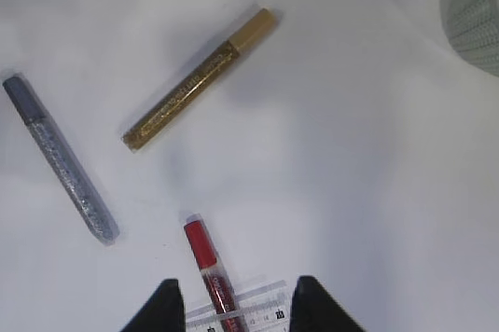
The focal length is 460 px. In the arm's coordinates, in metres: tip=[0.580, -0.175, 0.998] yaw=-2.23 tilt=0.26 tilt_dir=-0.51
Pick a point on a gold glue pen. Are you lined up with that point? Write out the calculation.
Gold glue pen: pixel (262, 21)
Where the gripper would land: (240, 181)
Offset right in the image ≈ 0.014 m
Offset up in the image ≈ 0.106 m
Image right, in the arm's axes = (cos(yaw), sin(yaw)) = (cos(-2.23), sin(-2.23)) = (-0.612, -0.790)
Image up, in the arm's axes = (-sin(yaw), cos(yaw)) = (0.790, -0.612)
Move = offset right * image right + offset up * image up = 0.014 * (-0.612, -0.790) + 0.106 * (0.790, -0.612) = (0.075, -0.076) m
New position = tip + move = (0.580, -0.175) + (0.075, -0.076) = (0.655, -0.251) m
Length of the move = sqrt(0.075^2 + (-0.076)^2) = 0.107 m
Lined up (within 0.02 m)? 0.107 >= 0.02, so no
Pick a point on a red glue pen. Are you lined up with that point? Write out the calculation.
Red glue pen: pixel (213, 272)
Where the gripper would land: (240, 181)
Offset right in the image ≈ -0.019 m
Offset up in the image ≈ -0.063 m
Image right, in the arm's axes = (cos(yaw), sin(yaw)) = (cos(-2.23), sin(-2.23)) = (-0.612, -0.790)
Image up, in the arm's axes = (-sin(yaw), cos(yaw)) = (0.790, -0.612)
Move = offset right * image right + offset up * image up = -0.019 * (-0.612, -0.790) + (-0.063) * (0.790, -0.612) = (-0.038, 0.054) m
New position = tip + move = (0.580, -0.175) + (-0.038, 0.054) = (0.542, -0.121) m
Length of the move = sqrt((-0.038)^2 + 0.054^2) = 0.066 m
Lined up (within 0.02 m)? 0.066 >= 0.02, so no
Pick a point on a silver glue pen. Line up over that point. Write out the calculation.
Silver glue pen: pixel (84, 196)
Where the gripper would land: (240, 181)
Offset right in the image ≈ -0.109 m
Offset up in the image ≈ -0.010 m
Image right, in the arm's axes = (cos(yaw), sin(yaw)) = (cos(-2.23), sin(-2.23)) = (-0.612, -0.790)
Image up, in the arm's axes = (-sin(yaw), cos(yaw)) = (0.790, -0.612)
Move = offset right * image right + offset up * image up = -0.109 * (-0.612, -0.790) + (-0.010) * (0.790, -0.612) = (0.059, 0.092) m
New position = tip + move = (0.580, -0.175) + (0.059, 0.092) = (0.639, -0.083) m
Length of the move = sqrt(0.059^2 + 0.092^2) = 0.109 m
Already lined up (within 0.02 m)? 0.109 >= 0.02, so no
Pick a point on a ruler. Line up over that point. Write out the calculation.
Ruler: pixel (265, 306)
Where the gripper would land: (240, 181)
Offset right in the image ≈ 0.017 m
Offset up in the image ≈ -0.084 m
Image right, in the arm's axes = (cos(yaw), sin(yaw)) = (cos(-2.23), sin(-2.23)) = (-0.612, -0.790)
Image up, in the arm's axes = (-sin(yaw), cos(yaw)) = (0.790, -0.612)
Move = offset right * image right + offset up * image up = 0.017 * (-0.612, -0.790) + (-0.084) * (0.790, -0.612) = (-0.077, 0.038) m
New position = tip + move = (0.580, -0.175) + (-0.077, 0.038) = (0.503, -0.137) m
Length of the move = sqrt((-0.077)^2 + 0.038^2) = 0.086 m
Already lined up (within 0.02 m)? 0.086 >= 0.02, so no
